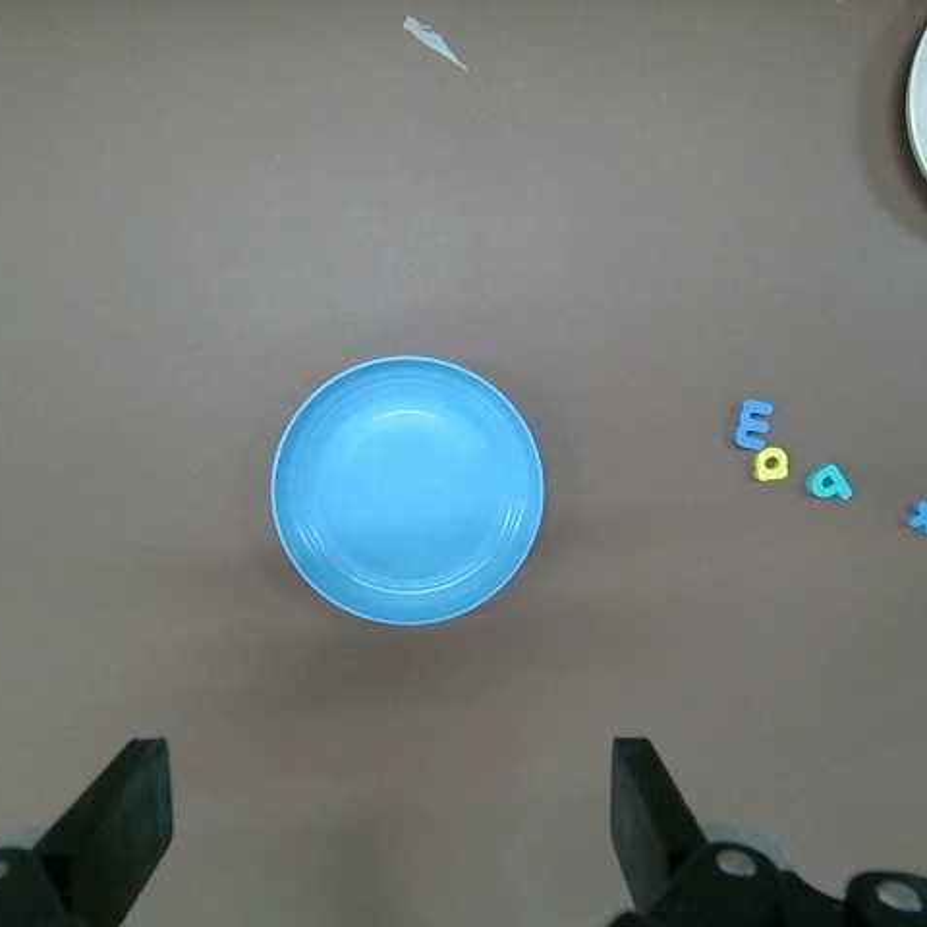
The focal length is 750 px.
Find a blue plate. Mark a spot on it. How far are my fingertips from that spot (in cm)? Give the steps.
Where the fingertips would meet: pixel (393, 754), depth ≈ 16.4 cm
Blue plate: pixel (406, 474), depth ≈ 55.9 cm
Forward = object depth − fingertip depth = 55.9 − 16.4 = 39.5 cm
Right of the fingertips ≈ -1.5 cm
Down from the fingertips ≈ -6.1 cm
Total distance = √(forward² + right² + down²) = √(39.5² + (-1.5)² + (-6.1)²) = 40.0 cm
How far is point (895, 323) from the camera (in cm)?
56.9
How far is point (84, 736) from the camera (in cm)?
57.9
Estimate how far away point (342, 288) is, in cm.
54.6
